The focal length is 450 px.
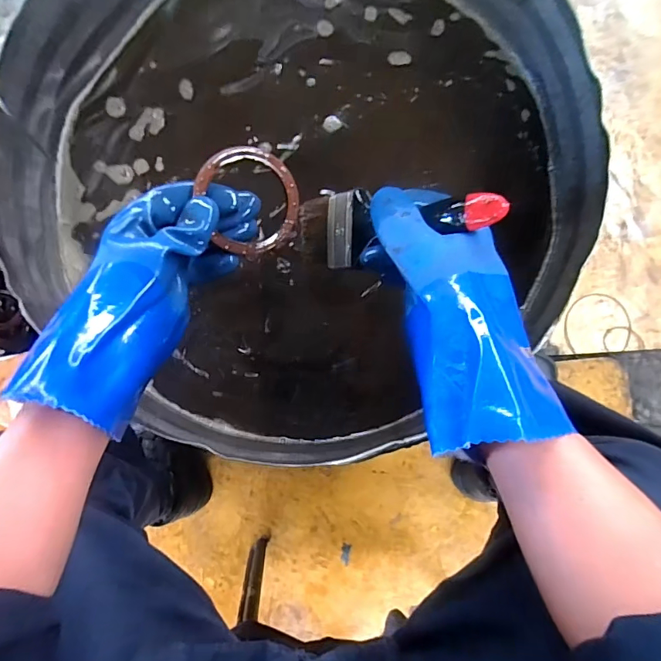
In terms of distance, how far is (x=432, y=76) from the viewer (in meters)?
0.511

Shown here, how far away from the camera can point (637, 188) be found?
81.6 centimetres

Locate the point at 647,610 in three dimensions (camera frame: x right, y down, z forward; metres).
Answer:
(0.161, 0.142, 0.226)

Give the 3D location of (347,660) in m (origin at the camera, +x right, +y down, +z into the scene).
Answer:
(0.015, 0.289, 0.391)

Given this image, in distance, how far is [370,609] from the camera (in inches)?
29.26

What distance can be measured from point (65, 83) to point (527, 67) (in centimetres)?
51.8

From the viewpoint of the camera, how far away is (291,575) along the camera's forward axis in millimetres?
753

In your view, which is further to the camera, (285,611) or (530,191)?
(285,611)

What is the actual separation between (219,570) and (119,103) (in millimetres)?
718

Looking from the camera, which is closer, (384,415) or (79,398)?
(79,398)

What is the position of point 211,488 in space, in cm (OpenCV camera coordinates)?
(-20.5, 27.3, 77.2)

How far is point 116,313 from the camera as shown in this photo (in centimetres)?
31.6

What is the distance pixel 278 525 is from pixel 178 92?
0.663 meters

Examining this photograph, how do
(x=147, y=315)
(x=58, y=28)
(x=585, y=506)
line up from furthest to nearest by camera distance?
(x=58, y=28), (x=147, y=315), (x=585, y=506)

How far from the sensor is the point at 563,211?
0.478 m

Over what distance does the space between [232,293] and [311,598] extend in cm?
56.1

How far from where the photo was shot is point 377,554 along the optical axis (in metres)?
0.755

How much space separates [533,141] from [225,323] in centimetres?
40.1

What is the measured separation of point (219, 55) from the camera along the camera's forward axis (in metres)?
0.516

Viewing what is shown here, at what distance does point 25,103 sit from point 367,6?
38.5 cm

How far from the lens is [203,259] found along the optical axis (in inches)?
15.55

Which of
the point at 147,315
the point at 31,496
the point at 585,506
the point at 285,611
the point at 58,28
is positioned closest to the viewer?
the point at 585,506

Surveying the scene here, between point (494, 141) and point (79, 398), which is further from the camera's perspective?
point (494, 141)
